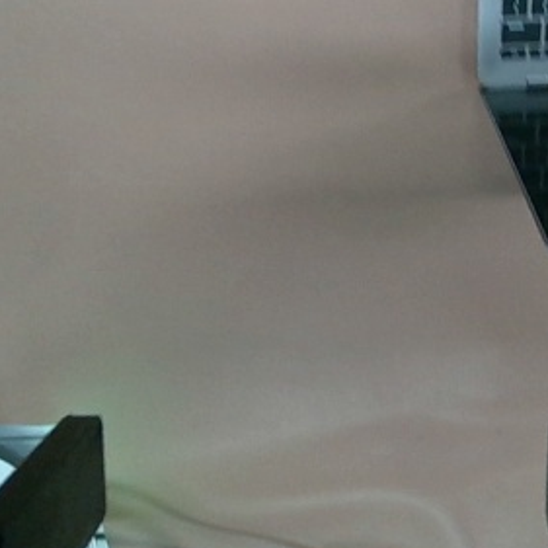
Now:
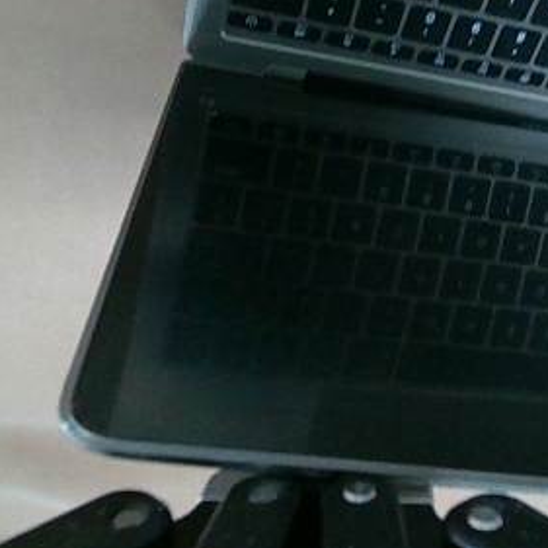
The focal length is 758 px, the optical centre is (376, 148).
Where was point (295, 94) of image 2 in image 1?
[545, 92]
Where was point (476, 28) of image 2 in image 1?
out of view
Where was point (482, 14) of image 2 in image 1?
out of view
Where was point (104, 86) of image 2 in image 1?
[431, 121]
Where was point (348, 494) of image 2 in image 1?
on the gripper
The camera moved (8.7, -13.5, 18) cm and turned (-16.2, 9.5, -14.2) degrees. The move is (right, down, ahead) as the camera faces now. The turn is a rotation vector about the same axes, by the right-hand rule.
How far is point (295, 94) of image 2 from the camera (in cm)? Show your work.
Same point in image 1: (545, 92)
Lens distortion: small
Corrected for the turn = (545, 92) rotated by (16.2, -9.5, 14.2) degrees = (459, -98)
Disparity in y = -98 − 94 = -192 px
Pixels from centre = -98 − 148 = -246 px
Depth = (focal length × move down − pixels from centre × move ahead) ÷ disparity = (758 × (-13.5) − (-246) × 18) ÷ (-192) = (-10233 − (-4428)) ÷ (-192) = -5805 ÷ (-192) = 30.2 cm
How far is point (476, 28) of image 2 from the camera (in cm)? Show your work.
Same point in image 1: out of view, so can't triangulate
Depth by eye ≈ 29.6 cm
